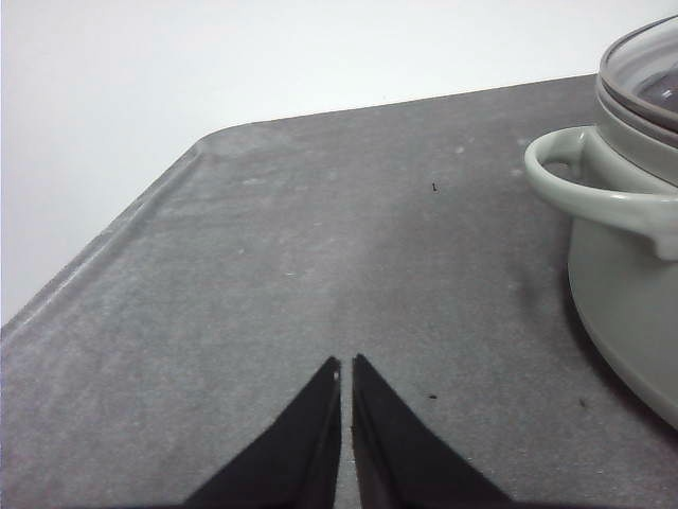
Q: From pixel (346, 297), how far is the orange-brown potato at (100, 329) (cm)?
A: I don't see the orange-brown potato anywhere in the frame.
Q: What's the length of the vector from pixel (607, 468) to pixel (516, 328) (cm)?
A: Just about 9.6 centimeters.
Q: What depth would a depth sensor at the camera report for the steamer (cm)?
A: It's about 19.5 centimeters away.
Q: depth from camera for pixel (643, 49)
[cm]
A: I'd say 24.7 centimeters.
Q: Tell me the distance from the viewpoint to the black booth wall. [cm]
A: The camera can't see the black booth wall from here.
